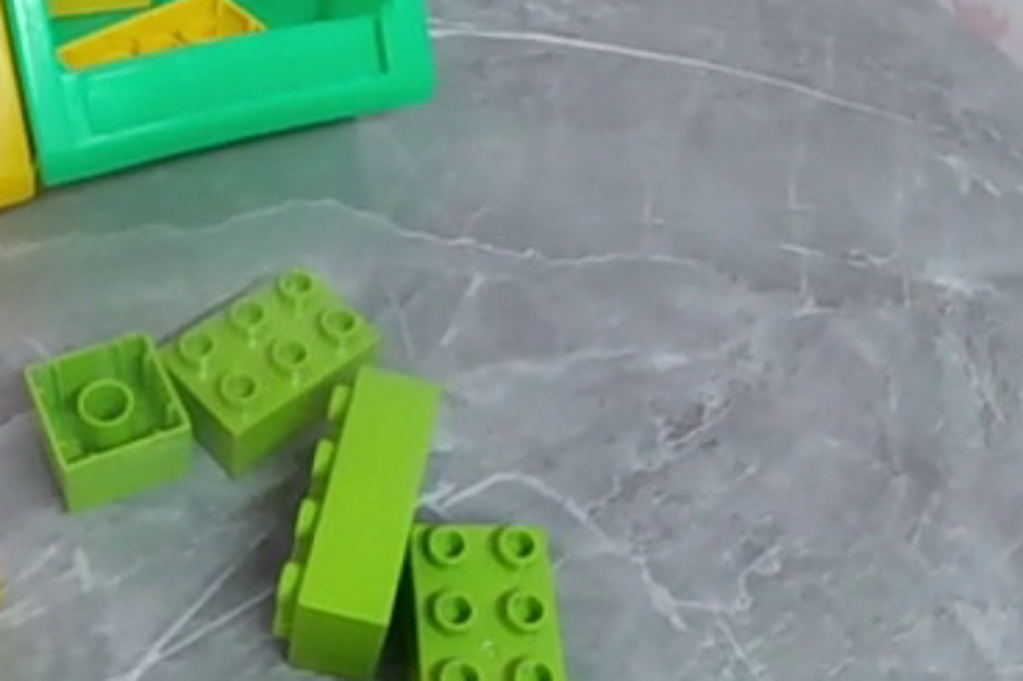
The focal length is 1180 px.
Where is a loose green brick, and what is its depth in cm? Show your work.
Location: (493, 657)
Edge pixels: (416, 674), (562, 658)
Apparent span = sqrt((562 - 416)**2 + (674 - 658)**2) = 147 px
True span ~ 3.2 cm
Depth = focal length * true span / apparent span = 1180 * 3.2 / 147 = 25.7 cm
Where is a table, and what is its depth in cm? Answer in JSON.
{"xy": [960, 421], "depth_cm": 32.6}
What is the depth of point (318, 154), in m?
0.354
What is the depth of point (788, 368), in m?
0.329
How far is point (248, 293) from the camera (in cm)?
31.9
